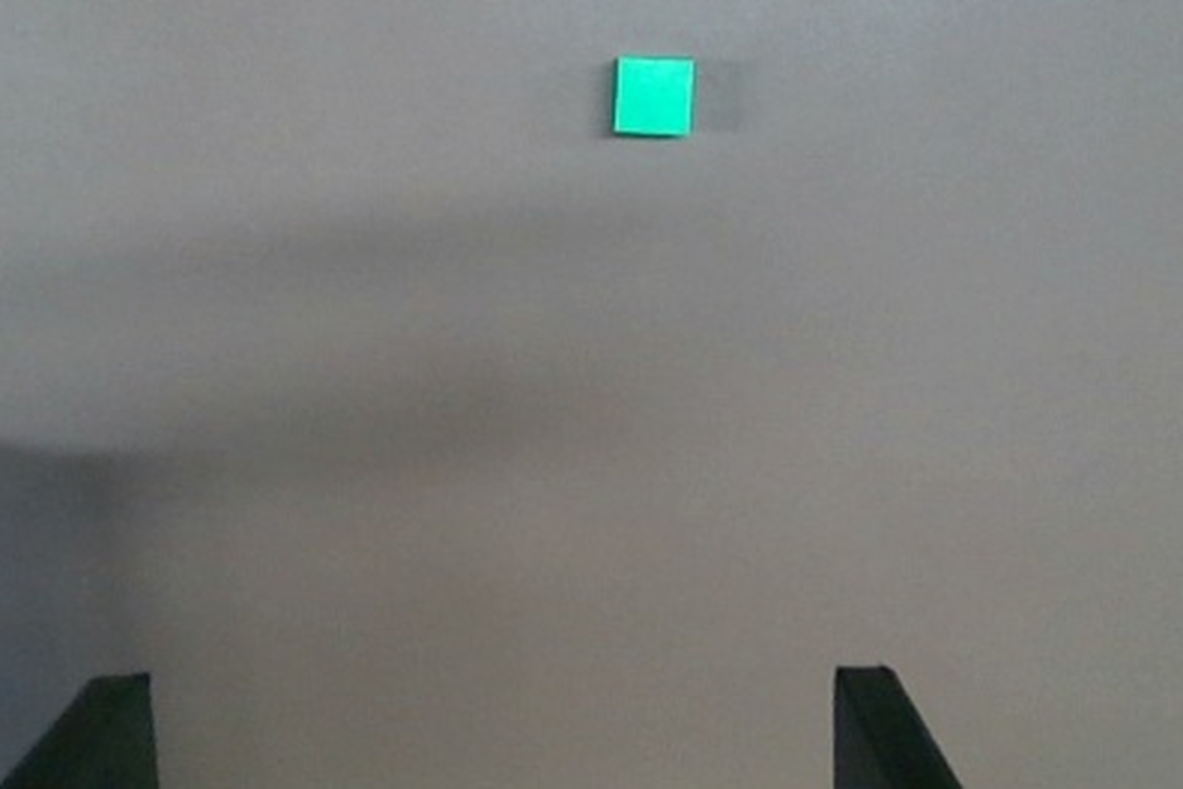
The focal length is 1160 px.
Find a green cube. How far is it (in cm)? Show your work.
Position in the image: (655, 85)
Edges: (616, 97), (694, 97)
Size in the image = 694 - 616 = 78 px
True size ≈ 3.6 cm
Distance from the camera = focal length × true size / size in the image = 1160 × 3.6 / 78 = 53.5 cm
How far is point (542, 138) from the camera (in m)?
0.575
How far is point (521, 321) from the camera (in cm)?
59.3
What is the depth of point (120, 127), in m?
0.584
